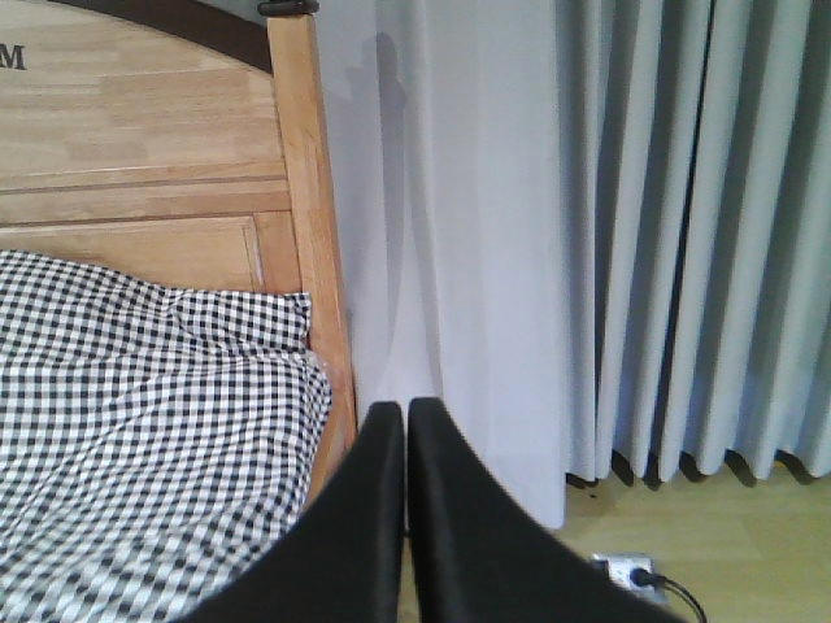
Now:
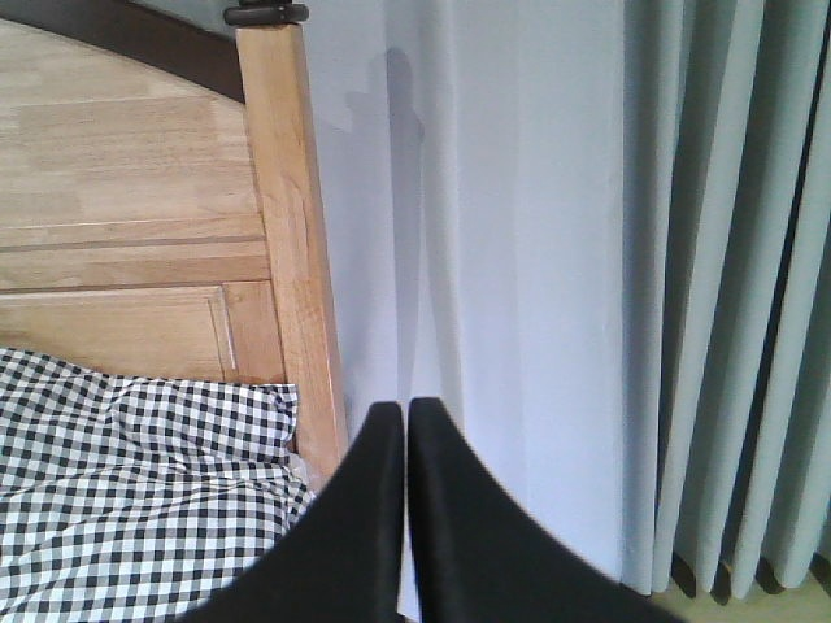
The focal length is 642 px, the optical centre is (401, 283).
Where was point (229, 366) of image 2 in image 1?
[257, 279]
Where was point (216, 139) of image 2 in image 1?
[250, 101]
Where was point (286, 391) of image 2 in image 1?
[302, 298]
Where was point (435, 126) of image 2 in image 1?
[414, 92]
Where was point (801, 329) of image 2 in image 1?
[703, 254]
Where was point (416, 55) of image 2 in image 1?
[399, 38]
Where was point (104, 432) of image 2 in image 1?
[167, 323]
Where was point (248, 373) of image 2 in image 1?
[272, 284]
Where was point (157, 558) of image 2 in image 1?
[217, 398]
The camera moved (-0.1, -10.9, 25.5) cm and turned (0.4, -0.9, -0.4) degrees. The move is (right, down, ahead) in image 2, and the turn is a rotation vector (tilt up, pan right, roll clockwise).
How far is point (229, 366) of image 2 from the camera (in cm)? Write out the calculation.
Same point in image 1: (257, 279)
Lens distortion: small
With the camera's turn undone = (257, 279) rotated by (-0.4, 0.9, 0.4) degrees = (268, 283)
Shift in y = 283 - 366 = -83 px
Pixels from centre = 283 - 283 = 0 px
Depth = (focal length * move down - pixels from centre * move ahead) / shift = (642 * (-10.9) - 0 * 25.5) / (-83) = (-6997.8 - 0) / (-83) = -6997.8 / (-83) = 84.3 cm
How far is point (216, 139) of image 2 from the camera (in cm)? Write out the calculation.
Same point in image 1: (250, 101)
Lens distortion: small
With the camera's turn undone = (250, 101) rotated by (-0.4, 0.9, 0.4) degrees = (262, 105)
Shift in x = 262 - 216 = 46 px
Pixels from centre = 262 - 401 = -139 px
Depth = (focal length * move right - pixels from centre * move ahead) / shift = (642 * (-0.1) - (-139) * 25.5) / 46 = (-64.2 - (-3544.5)) / 46 = 3480.3 / 46 = 75.7 cm
